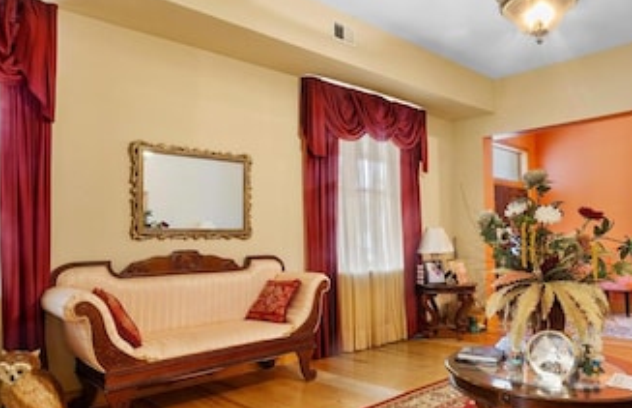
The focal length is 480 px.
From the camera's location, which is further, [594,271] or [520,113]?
[520,113]

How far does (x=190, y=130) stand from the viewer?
4.01m

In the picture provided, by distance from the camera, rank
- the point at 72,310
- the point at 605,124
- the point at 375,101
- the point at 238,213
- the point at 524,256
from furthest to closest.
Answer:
the point at 605,124 → the point at 375,101 → the point at 238,213 → the point at 72,310 → the point at 524,256

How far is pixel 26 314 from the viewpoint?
314cm

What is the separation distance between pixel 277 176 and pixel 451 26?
214cm

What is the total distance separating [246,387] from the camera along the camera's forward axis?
145 inches

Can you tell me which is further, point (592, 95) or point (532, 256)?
point (592, 95)

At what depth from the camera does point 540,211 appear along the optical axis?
7.33 feet

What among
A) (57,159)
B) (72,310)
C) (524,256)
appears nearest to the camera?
(524,256)

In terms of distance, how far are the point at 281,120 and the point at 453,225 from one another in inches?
113

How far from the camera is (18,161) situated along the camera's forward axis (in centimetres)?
315

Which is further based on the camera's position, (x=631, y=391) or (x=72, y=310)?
(x=72, y=310)

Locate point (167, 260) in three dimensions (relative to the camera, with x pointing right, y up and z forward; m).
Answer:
(-1.10, -0.43, 3.76)

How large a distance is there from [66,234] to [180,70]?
151 cm

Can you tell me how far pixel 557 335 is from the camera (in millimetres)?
2130

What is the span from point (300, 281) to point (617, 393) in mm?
2507

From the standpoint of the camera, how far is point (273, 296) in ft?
12.9

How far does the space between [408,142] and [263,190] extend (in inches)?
77.8

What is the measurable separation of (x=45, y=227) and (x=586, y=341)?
10.5ft

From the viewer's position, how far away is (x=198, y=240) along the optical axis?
13.2ft

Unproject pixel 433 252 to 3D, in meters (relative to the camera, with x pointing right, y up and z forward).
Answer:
(1.36, -0.55, 5.39)

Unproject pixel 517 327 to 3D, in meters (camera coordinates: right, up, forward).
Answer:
(0.96, -0.58, 2.20)

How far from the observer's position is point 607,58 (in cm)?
485
